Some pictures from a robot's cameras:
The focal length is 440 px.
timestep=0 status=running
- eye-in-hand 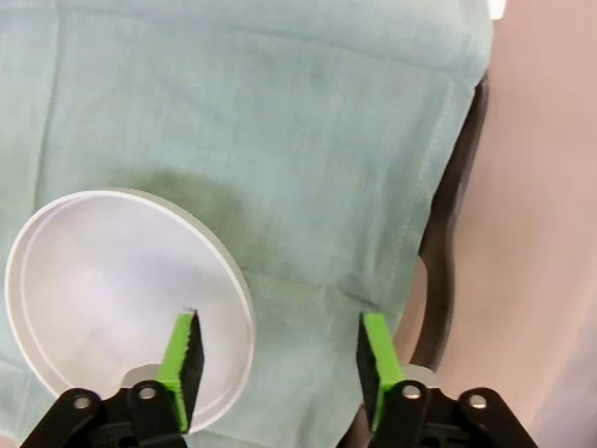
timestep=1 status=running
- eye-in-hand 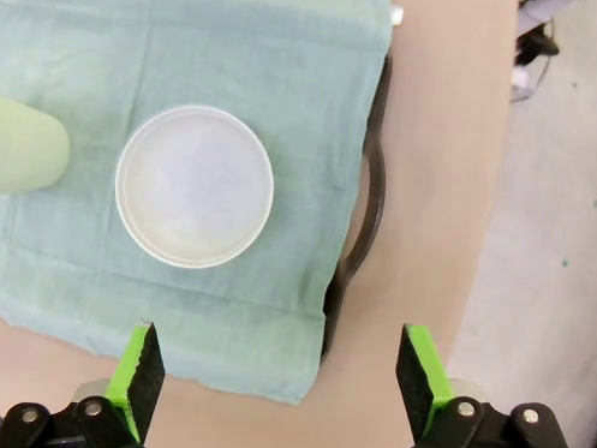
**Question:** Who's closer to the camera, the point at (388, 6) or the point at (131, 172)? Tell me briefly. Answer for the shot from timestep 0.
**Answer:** The point at (388, 6), by the look of it.

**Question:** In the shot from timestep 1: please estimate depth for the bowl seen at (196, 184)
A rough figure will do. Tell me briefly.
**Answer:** Around 34 centimetres.

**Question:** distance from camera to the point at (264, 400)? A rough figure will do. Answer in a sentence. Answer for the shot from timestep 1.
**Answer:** The camera is 37 centimetres from the point at (264, 400).

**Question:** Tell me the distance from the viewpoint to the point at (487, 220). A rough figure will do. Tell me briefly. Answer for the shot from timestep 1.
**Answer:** Looks like 36 centimetres.

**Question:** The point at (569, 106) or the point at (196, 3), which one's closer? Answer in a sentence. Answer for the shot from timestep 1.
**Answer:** The point at (196, 3) is nearer.

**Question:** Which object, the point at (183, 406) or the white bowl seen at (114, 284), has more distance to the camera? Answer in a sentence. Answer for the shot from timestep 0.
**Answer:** It would be the white bowl seen at (114, 284).

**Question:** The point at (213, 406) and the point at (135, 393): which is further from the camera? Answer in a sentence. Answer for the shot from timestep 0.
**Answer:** That would be the point at (213, 406).

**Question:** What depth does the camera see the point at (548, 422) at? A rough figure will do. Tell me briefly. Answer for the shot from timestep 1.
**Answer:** Roughly 9 centimetres.

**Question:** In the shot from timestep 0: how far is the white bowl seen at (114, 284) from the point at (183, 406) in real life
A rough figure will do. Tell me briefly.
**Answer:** Looks like 10 centimetres.

